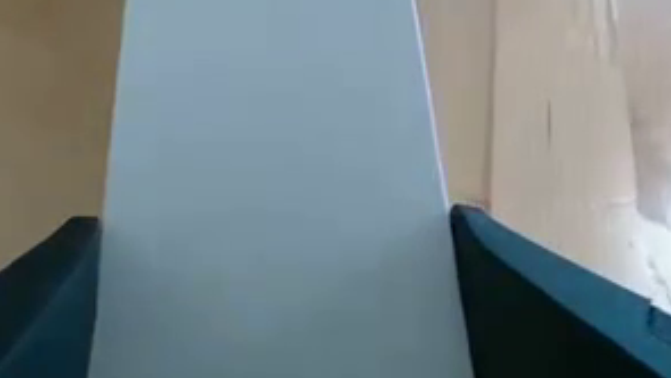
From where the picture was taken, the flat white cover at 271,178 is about 9.8 centimeters away.
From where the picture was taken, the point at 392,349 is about 9.1 centimeters away.
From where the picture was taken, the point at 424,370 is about 9.1 centimeters away.
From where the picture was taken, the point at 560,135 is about 20.9 centimeters away.
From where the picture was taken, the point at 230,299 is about 9.0 centimeters away.
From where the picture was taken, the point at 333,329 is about 9.1 centimeters away.
